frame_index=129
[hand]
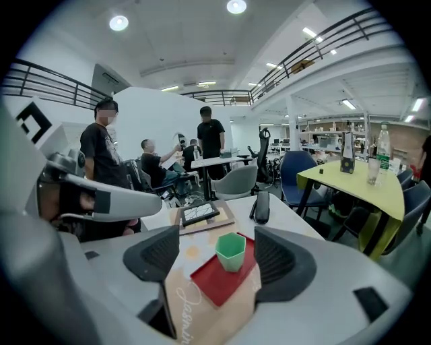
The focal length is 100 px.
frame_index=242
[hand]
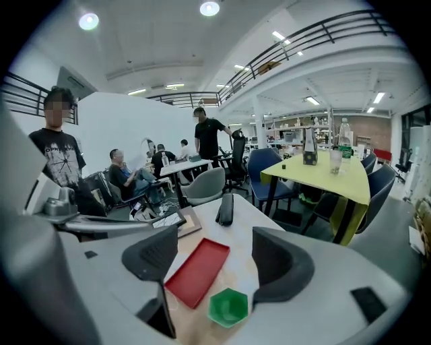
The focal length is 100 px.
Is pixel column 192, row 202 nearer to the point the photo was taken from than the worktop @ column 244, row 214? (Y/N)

N

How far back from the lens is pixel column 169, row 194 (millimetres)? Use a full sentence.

The distance between the lens and pixel column 169, row 194 is 2178 mm.

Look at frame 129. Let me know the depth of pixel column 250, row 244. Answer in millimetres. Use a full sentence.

In camera coordinates, pixel column 250, row 244 has a depth of 266 mm.

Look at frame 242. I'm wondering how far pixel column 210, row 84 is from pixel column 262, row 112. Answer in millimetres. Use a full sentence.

The 3D distance between pixel column 262, row 112 and pixel column 210, row 84 comes to 3196 mm.

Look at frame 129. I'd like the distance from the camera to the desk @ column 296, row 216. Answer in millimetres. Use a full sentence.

The distance from the camera to the desk @ column 296, row 216 is 325 mm.

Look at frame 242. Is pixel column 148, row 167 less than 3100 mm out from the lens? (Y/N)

Y

